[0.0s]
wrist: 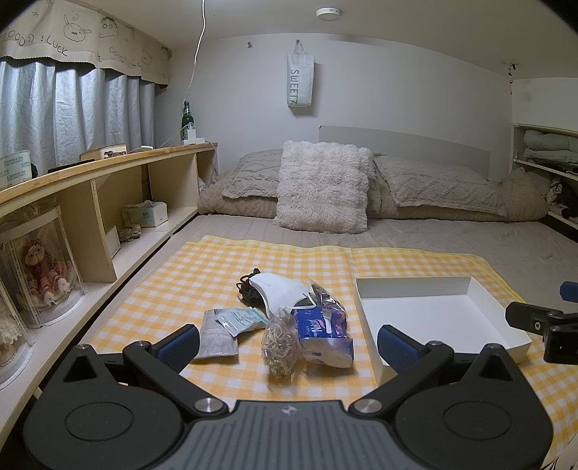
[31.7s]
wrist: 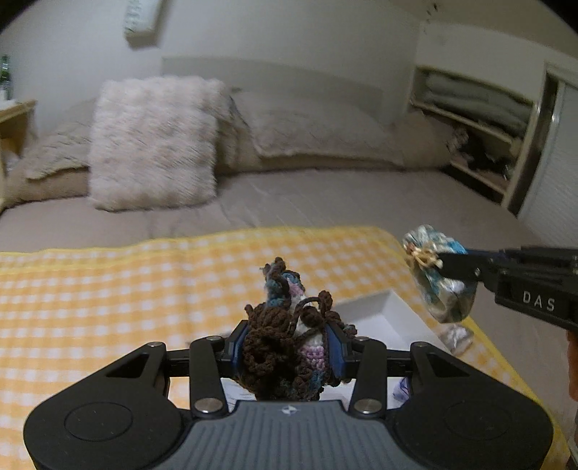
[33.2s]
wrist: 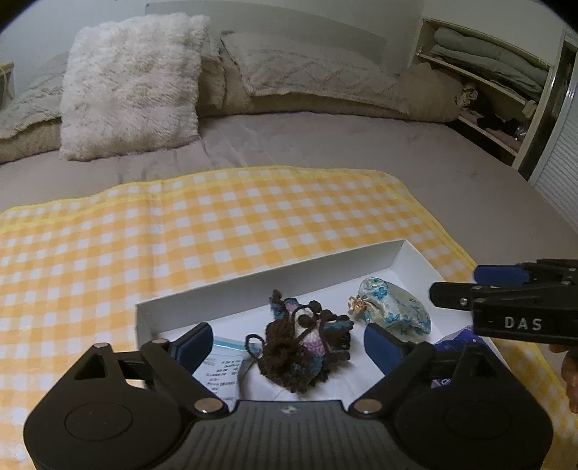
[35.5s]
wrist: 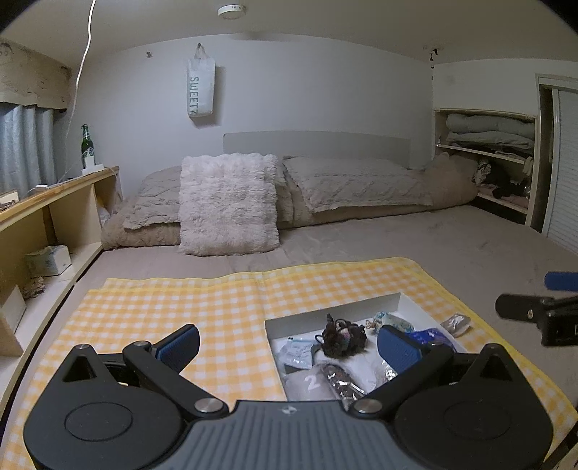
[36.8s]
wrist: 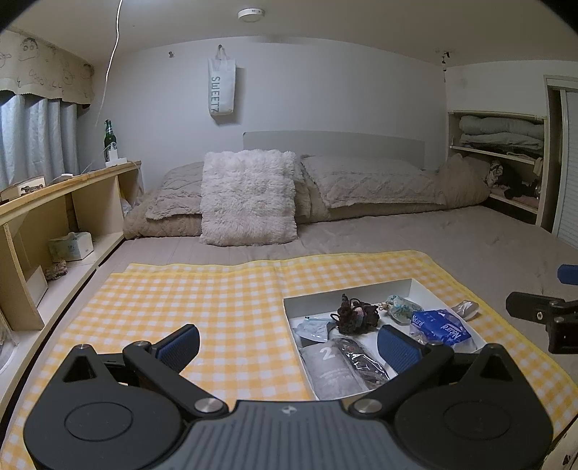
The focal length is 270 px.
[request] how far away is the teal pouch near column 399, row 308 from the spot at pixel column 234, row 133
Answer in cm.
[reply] About 118.5 cm.
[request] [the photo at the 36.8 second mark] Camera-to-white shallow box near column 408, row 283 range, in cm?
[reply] About 59.2 cm.
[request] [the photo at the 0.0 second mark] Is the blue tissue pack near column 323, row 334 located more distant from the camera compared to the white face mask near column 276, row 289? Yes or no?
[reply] No.
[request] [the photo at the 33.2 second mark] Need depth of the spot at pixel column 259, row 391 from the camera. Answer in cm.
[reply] About 21.7 cm.
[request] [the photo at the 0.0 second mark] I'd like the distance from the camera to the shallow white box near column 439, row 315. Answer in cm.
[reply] About 51.4 cm.
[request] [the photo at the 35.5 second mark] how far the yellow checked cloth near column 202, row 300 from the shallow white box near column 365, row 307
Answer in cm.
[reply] About 39.4 cm.
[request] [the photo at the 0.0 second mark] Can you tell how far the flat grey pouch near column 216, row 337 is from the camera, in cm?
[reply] About 41.8 cm.
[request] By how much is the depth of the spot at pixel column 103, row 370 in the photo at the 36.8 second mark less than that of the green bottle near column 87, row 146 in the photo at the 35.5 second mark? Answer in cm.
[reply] 88.1 cm.
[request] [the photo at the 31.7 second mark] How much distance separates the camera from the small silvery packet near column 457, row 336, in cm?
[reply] About 37.6 cm.
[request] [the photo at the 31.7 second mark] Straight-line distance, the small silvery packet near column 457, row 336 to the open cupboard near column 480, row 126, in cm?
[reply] About 126.5 cm.
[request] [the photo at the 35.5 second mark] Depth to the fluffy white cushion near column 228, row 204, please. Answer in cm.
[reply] About 87.5 cm.
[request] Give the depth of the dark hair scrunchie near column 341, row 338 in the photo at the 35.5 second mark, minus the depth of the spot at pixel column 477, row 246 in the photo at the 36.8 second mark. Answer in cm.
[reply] -40.0 cm.
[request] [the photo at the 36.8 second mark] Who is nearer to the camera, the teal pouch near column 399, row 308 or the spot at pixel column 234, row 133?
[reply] The teal pouch near column 399, row 308.
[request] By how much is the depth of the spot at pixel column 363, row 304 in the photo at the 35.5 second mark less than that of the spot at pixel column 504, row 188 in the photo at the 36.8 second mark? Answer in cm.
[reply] 66.1 cm.
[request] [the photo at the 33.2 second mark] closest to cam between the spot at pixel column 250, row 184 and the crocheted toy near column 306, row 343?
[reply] The crocheted toy near column 306, row 343.
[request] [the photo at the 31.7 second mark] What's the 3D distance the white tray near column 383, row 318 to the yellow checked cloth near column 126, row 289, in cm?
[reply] About 42.9 cm.
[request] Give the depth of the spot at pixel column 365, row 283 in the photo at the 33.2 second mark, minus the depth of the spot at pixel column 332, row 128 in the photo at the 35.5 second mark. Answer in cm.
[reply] -106.4 cm.
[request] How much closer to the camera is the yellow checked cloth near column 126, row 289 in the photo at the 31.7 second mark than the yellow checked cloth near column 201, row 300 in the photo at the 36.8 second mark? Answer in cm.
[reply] 23.7 cm.
